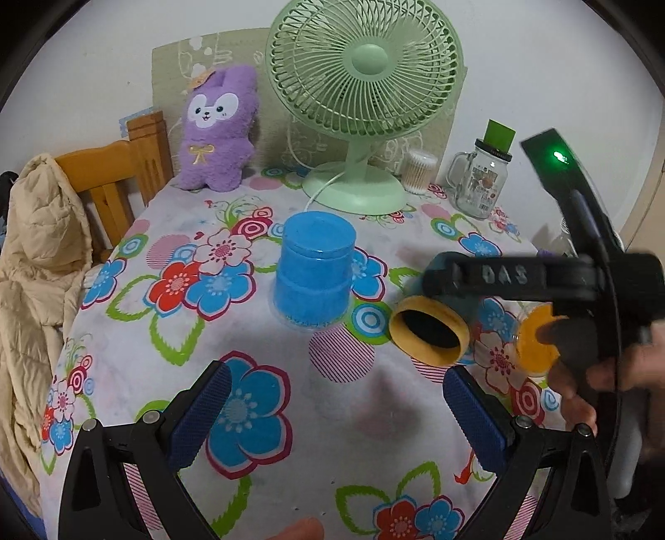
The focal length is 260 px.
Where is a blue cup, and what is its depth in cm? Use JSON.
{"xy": [316, 270], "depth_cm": 17.5}
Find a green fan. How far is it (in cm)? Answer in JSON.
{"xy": [362, 104], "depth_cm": 21.8}
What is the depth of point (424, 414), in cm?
17.3
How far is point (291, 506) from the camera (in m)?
0.119
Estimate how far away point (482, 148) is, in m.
0.332
